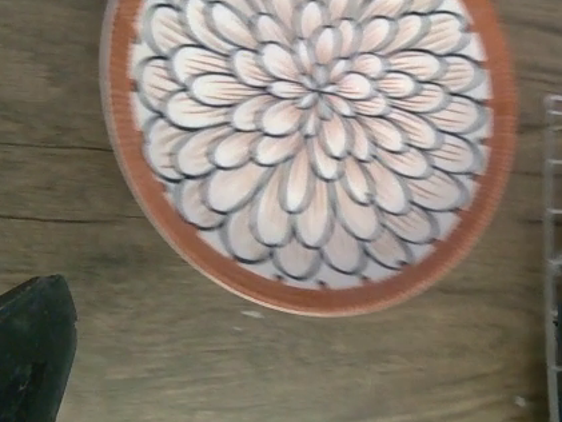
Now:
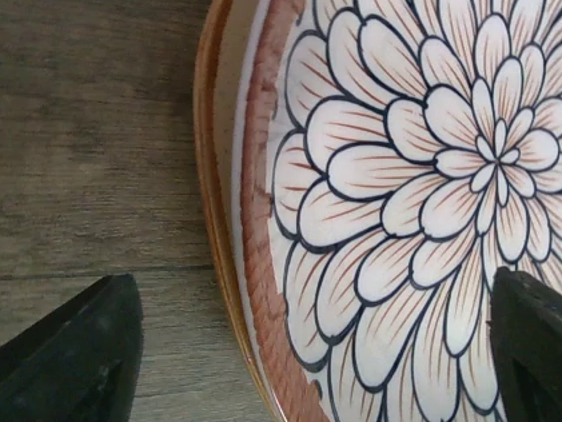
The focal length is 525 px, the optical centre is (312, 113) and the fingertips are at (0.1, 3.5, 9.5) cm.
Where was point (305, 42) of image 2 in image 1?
[160, 10]
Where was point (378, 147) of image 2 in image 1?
[224, 76]
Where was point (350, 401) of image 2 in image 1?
[199, 212]
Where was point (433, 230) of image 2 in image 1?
[269, 130]
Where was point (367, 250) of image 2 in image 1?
[219, 136]
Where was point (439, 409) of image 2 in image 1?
[273, 237]
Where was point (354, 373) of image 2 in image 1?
[205, 199]
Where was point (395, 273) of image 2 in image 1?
[241, 153]
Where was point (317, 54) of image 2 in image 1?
[172, 18]
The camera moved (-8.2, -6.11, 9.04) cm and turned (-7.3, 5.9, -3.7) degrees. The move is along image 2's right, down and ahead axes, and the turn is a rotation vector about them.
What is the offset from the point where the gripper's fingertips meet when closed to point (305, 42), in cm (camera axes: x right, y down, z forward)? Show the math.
Same point in image 1: (160, 10)
Lens distortion: small
Without the rotation = (160, 10) rotated by (7.3, -5.9, 3.7) degrees = (102, -79)
Parallax in x = 102 - 305 = -203 px
Pixels from centre = 102 - 312 = -210 px
Depth = (focal length · move right - pixels from centre · move ahead) / parallax = (525 · (-8.2) - (-210) · 9.04) / (-203) = (-4305 - (-1898.4)) / (-203) = -2406.6 / (-203) = 11.9 cm
Right of the camera = (x - centre x) · depth / focal length = (305 - 312) · 11.9 / 525 = -0.2 cm
Down from the camera = (y - centre y) · depth / focal length = (42 - 113) · 11.9 / 525 = -1.6 cm
Offset = (right, down, depth) - fingertips = (-0.2, -1.6, 11.9) - (0.1, 3.5, 9.5) = (-0.3, -5.1, 2.4) cm
Is that point where the fingertips would close? no
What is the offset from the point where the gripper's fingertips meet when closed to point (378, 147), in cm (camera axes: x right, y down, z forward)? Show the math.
Same point in image 1: (224, 76)
Lens distortion: small
Without the rotation = (224, 76) rotated by (7.3, -5.9, 3.7) degrees = (170, -2)
Parallax in x = 170 - 378 = -208 px
Pixels from centre = 170 - 312 = -142 px
Depth = (focal length · move right - pixels from centre · move ahead) / parallax = (525 · (-8.2) - (-142) · 9.04) / (-208) = (-4305 - (-1283.68)) / (-208) = -3021.32 / (-208) = 14.5 cm
Right of the camera = (x - centre x) · depth / focal length = (378 - 312) · 14.5 / 525 = 1.8 cm
Down from the camera = (y - centre y) · depth / focal length = (147 - 113) · 14.5 / 525 = 0.9 cm
Offset = (right, down, depth) - fingertips = (1.8, 0.9, 14.5) - (0.1, 3.5, 9.5) = (1.7, -2.6, 5.0) cm
Is that point where the fingertips would close? no
